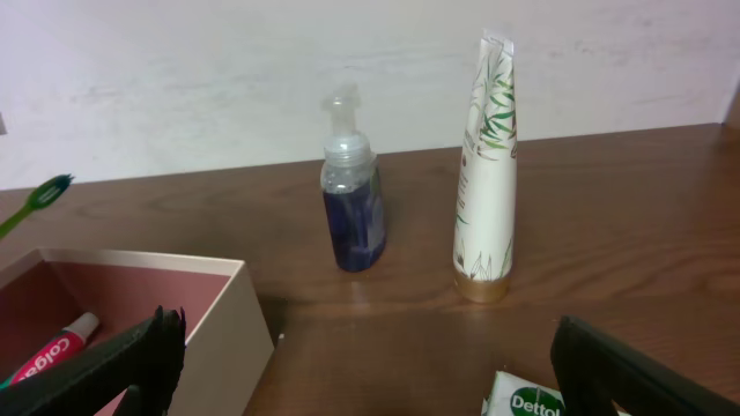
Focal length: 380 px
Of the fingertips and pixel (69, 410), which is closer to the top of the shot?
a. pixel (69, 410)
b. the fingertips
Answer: b
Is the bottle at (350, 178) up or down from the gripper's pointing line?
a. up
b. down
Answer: b
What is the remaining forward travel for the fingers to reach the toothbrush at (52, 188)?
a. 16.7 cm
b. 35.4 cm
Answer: a
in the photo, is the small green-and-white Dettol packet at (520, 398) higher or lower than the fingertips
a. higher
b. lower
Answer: b
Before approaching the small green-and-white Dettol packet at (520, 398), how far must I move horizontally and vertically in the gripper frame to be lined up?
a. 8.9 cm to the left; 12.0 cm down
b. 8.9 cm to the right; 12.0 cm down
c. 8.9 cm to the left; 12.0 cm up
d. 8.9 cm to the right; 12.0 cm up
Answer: b
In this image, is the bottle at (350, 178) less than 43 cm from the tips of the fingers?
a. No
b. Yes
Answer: b
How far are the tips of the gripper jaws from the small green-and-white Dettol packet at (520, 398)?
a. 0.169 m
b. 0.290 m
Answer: a
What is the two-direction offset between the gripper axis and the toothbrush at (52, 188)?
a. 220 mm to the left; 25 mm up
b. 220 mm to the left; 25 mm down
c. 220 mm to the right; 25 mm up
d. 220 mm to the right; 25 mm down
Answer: b
